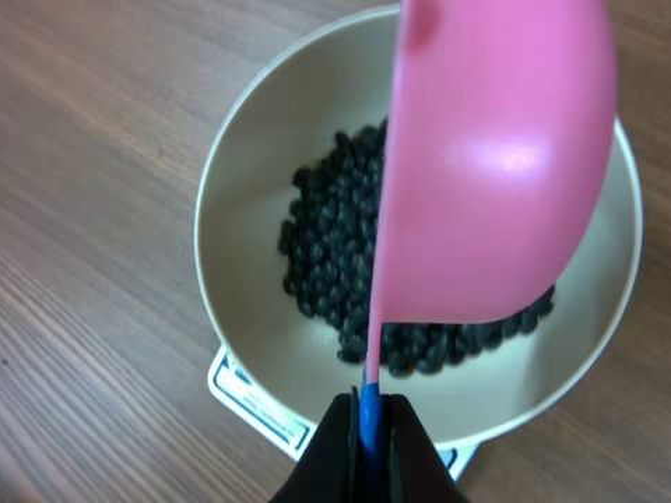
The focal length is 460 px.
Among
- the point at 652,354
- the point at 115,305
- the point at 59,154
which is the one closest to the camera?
the point at 652,354

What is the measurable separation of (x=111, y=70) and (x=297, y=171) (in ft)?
0.727

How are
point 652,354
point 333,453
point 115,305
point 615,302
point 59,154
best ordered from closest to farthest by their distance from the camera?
1. point 333,453
2. point 615,302
3. point 652,354
4. point 115,305
5. point 59,154

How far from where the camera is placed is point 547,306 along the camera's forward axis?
19.0 centimetres

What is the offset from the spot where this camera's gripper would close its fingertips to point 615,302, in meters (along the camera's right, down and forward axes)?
(0.084, -0.018, 0.046)

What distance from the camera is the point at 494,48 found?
8.0 cm

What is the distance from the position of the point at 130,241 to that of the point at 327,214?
0.585 ft

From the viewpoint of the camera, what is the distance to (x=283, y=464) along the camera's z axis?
0.278 m

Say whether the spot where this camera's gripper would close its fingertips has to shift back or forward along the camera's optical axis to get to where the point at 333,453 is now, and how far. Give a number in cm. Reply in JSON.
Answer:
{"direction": "back", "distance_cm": 2.7}

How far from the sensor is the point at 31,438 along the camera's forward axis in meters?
0.344

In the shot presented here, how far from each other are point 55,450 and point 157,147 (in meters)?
0.227

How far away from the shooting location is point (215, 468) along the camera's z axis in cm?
29.3

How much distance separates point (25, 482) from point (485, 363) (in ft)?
1.119

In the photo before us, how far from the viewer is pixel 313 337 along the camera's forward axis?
0.221 m

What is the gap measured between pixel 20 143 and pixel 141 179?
0.409 feet

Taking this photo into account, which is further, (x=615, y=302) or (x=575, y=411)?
(x=575, y=411)

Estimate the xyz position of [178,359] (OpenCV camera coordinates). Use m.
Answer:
(-0.104, 0.072, 0.310)

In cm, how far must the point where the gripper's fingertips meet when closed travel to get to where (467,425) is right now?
8.0

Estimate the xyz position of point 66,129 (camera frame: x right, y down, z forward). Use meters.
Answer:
(-0.207, -0.095, 0.366)

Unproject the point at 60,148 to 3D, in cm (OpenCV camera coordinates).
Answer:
(-21.1, -7.9, 36.6)

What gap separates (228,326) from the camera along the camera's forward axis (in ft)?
0.617

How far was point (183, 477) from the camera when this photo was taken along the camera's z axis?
11.80 inches

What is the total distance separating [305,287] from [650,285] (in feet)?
0.589

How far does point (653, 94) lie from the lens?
0.233 metres

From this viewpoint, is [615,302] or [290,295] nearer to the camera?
[615,302]

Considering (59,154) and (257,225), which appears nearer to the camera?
(257,225)

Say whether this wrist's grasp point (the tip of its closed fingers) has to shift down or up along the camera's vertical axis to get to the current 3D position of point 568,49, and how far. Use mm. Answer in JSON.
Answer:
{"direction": "up", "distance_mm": 72}
